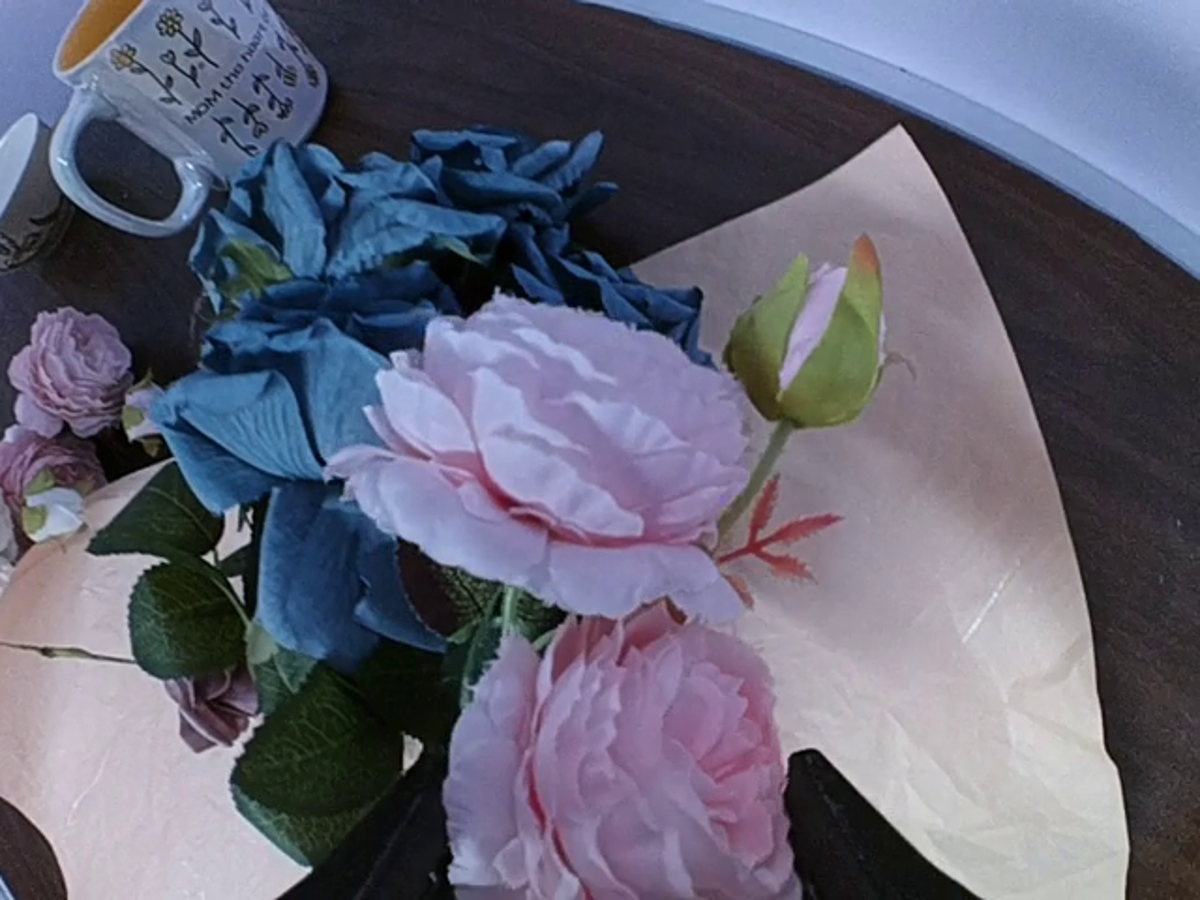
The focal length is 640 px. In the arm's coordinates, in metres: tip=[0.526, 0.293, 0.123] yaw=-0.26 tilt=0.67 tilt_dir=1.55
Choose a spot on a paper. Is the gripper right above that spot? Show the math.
Paper: at (930, 660)
Where the gripper would land: (620, 786)
Offset right in the image ~ 0.079 m
Offset up in the image ~ 0.006 m
Image right, in the arm's axes = (cos(yaw), sin(yaw)) = (cos(-0.26), sin(-0.26)) = (0.966, -0.257)
Image up, in the arm's axes = (-sin(yaw), cos(yaw)) = (0.257, 0.966)
Move = offset right * image right + offset up * image up = 0.079 * (0.966, -0.257) + 0.006 * (0.257, 0.966) = (0.078, -0.015) m
Target = tip + move = (0.526, 0.293) + (0.078, -0.015) = (0.604, 0.278) m
Distance to move = sqrt(0.078**2 + (-0.015)**2) = 0.079 m
Lined up (within 0.02 m)? 0.079 >= 0.02, so no
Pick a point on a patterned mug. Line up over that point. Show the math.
Patterned mug: at (210, 79)
Where the gripper would land: (620, 786)
Offset right in the image ~ -0.172 m
Offset up in the image ~ 0.231 m
Image right, in the arm's axes = (cos(yaw), sin(yaw)) = (cos(-0.26), sin(-0.26)) = (0.966, -0.257)
Image up, in the arm's axes = (-sin(yaw), cos(yaw)) = (0.257, 0.966)
Move = offset right * image right + offset up * image up = -0.172 * (0.966, -0.257) + 0.231 * (0.257, 0.966) = (-0.107, 0.267) m
Target = tip + move = (0.526, 0.293) + (-0.107, 0.267) = (0.419, 0.560) m
Distance to move = sqrt((-0.107)**2 + 0.267**2) = 0.288 m
Already lined up (within 0.02 m)? 0.288 >= 0.02, so no
